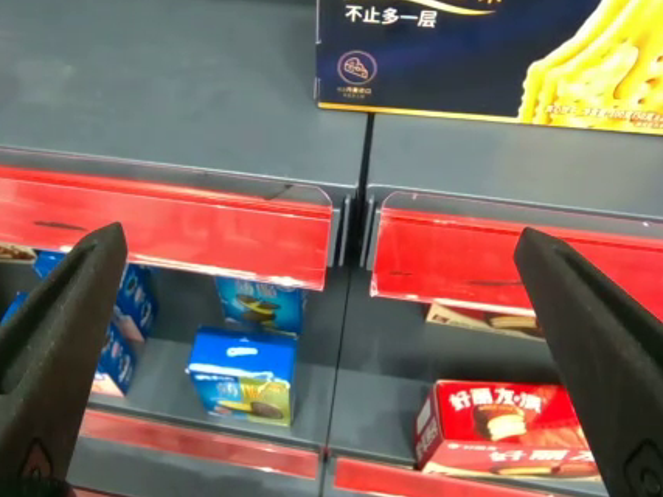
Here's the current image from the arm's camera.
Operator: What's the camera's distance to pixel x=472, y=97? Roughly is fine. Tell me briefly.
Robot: The distance between the lens and pixel x=472, y=97 is 9 inches.
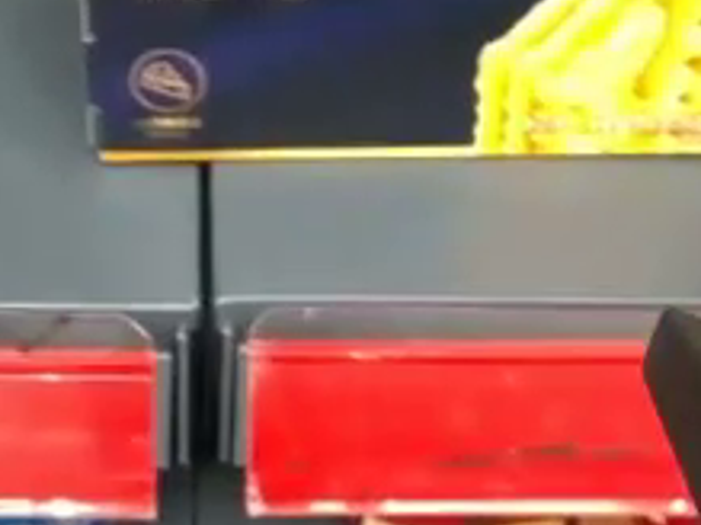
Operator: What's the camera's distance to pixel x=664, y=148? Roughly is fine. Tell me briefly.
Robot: The distance between the lens and pixel x=664, y=148 is 11 inches.
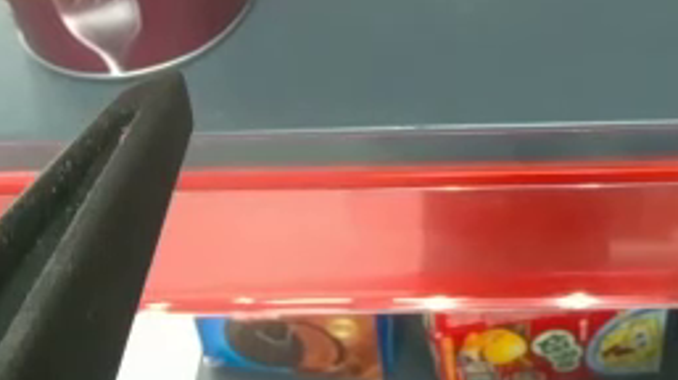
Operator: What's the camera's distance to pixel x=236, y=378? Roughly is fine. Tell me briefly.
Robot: The distance between the lens and pixel x=236, y=378 is 25 inches.
